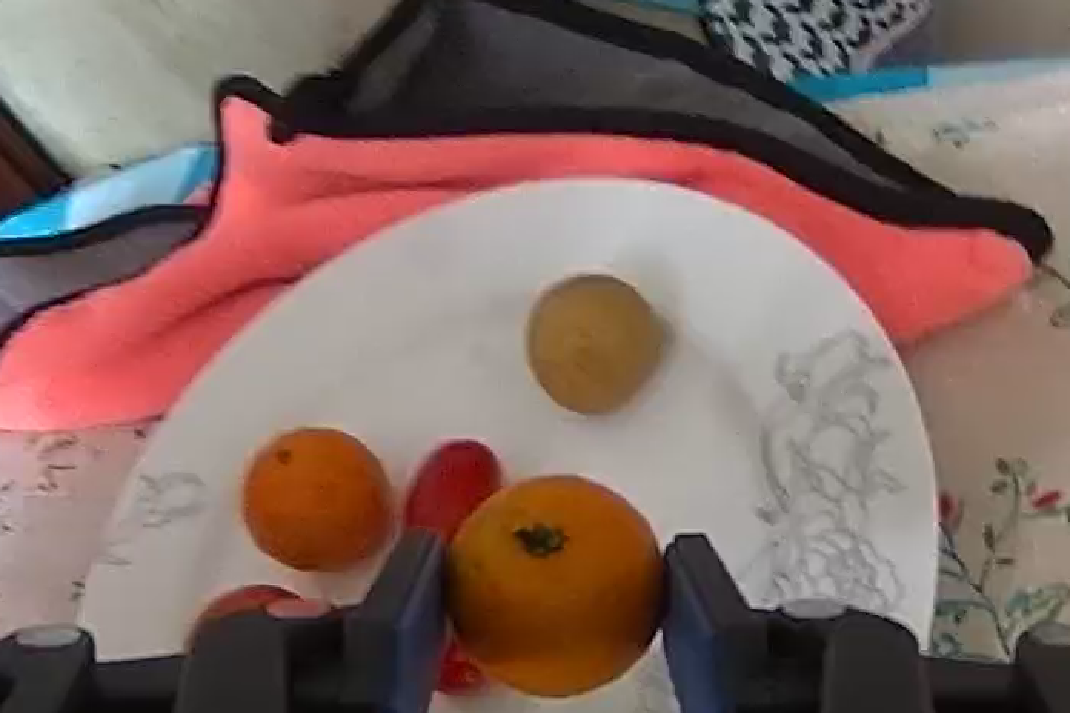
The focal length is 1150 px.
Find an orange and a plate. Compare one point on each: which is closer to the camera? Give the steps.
Orange: at (554, 583), depth: about 13.3 cm
Plate: at (781, 303), depth: about 23.5 cm
Compare the depths: 13.3 < 23.5
Closer to the camera: orange
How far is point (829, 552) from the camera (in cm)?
19.9
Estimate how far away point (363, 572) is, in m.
0.249
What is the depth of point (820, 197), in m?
0.251
